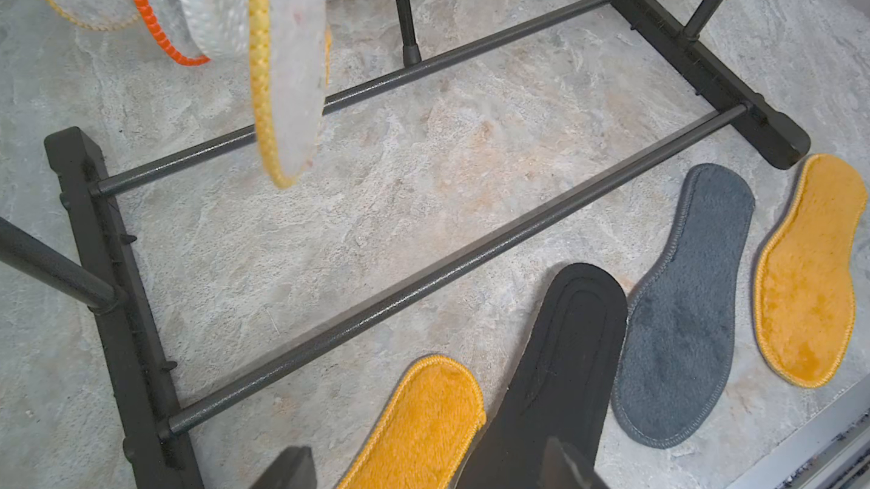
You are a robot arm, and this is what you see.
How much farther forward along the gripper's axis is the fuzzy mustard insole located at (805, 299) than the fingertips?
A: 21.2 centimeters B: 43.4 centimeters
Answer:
A
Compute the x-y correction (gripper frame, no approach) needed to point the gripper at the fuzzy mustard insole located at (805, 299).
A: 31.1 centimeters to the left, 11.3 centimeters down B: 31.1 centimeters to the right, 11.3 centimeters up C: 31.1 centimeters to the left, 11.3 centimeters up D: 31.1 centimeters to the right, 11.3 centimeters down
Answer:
D
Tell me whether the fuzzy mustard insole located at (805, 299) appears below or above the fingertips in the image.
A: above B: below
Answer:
A
